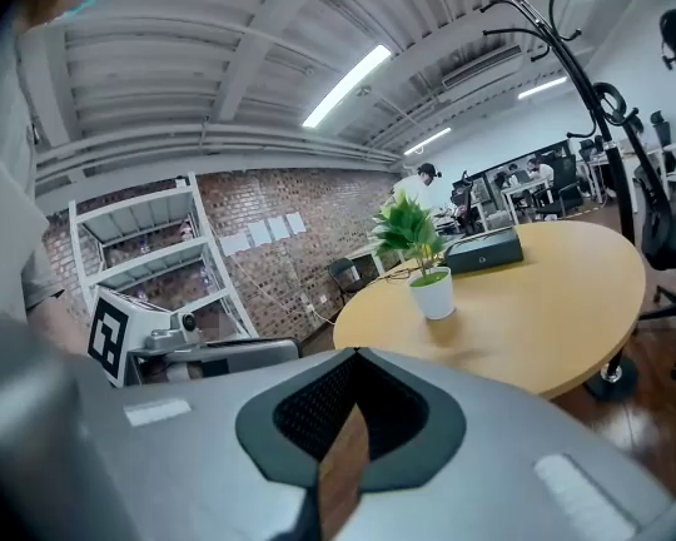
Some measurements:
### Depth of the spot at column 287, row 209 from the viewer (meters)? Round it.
About 2.46 m.

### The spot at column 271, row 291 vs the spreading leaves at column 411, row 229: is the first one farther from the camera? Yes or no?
yes

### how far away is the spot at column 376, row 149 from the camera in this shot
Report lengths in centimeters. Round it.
Approximately 337 cm.

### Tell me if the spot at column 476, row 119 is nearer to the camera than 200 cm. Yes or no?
no

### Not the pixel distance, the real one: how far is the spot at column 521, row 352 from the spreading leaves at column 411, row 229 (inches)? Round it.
Best guess: 12 in.

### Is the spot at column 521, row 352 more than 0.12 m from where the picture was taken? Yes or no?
yes

